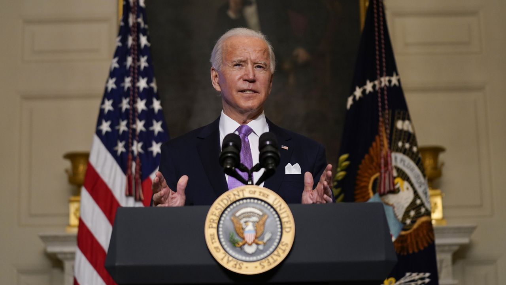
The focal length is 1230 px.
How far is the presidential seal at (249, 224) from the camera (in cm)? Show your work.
Edge pixels: (203, 230), (295, 229)
Physical span across the line of sight ~ 23.4 cm
Span in pixels = sqrt((295 - 203)**2 + (230 - 229)**2) = 92 px
Distance = focal length * physical span / span in pixels = 1230 * 23.4 / 92 = 312.8 cm
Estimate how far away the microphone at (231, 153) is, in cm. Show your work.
Edge pixels: (231, 133), (229, 168)
Physical span across the line of sight ~ 9.9 cm
Span in pixels = sqrt((231 - 229)**2 + (168 - 133)**2) = 35 px
Distance = focal length * physical span / span in pixels = 1230 * 9.9 / 35 = 347.9 cm
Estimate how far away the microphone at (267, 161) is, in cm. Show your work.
Edge pixels: (269, 131), (265, 180)
Physical span across the line of sight ~ 13.8 cm
Span in pixels = sqrt((269 - 265)**2 + (180 - 131)**2) = 49 px
Distance = focal length * physical span / span in pixels = 1230 * 13.8 / 49 = 346.4 cm
